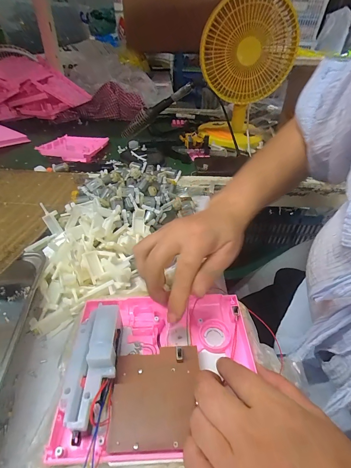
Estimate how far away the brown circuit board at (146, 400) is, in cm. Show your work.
Opposite edges: (161, 348), (161, 452)
Physical size ≈ 8.6 cm
Size in pixels = 452 - 348 = 104 px
Focal length ≈ 250 px
Distance from the camera = focal length · physical size / size in pixels = 250 · 8.6 / 104 = 20.7 cm
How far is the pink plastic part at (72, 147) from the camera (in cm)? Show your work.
Opposite edges: (35, 147), (100, 150)
Physical size ≈ 16.5 cm
Size in pixels = √((100 - 35)² + (150 - 147)²) = 65 px
Distance from the camera = focal length · physical size / size in pixels = 250 · 16.5 / 65 = 63.5 cm
